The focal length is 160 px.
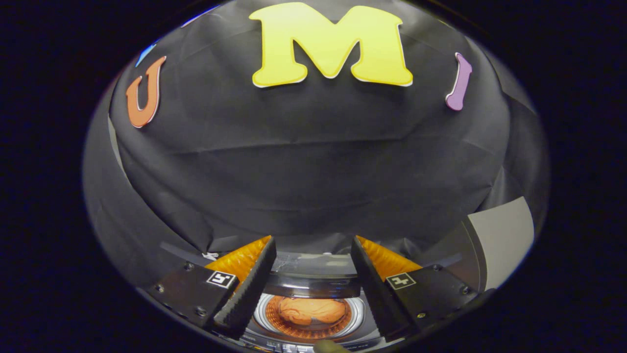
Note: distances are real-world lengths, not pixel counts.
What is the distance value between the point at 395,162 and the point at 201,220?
938 millimetres

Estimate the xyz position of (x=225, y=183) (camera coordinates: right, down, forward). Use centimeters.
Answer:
(-31.8, 2.1, 47.7)

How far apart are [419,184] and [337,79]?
517mm

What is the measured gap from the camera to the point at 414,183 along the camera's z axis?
52.4cm

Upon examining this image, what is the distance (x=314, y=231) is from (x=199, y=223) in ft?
2.094

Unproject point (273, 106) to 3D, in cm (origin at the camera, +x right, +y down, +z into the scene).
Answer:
(-10.5, -19.3, 32.4)

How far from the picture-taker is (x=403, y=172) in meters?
0.487

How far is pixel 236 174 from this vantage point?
1.489ft

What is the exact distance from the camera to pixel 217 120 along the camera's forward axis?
329 millimetres

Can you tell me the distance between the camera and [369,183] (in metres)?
0.504

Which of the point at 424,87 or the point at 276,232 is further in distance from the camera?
the point at 276,232

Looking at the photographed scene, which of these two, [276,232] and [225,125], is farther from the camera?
[276,232]

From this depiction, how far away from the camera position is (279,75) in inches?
10.44

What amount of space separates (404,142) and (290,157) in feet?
1.115

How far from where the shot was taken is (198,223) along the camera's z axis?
25.59 inches

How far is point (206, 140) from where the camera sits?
366mm

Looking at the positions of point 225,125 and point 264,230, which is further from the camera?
point 264,230

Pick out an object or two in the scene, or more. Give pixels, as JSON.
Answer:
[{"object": "washing machine", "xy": [313, 289]}, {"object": "closed clear lid", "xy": [313, 264]}]
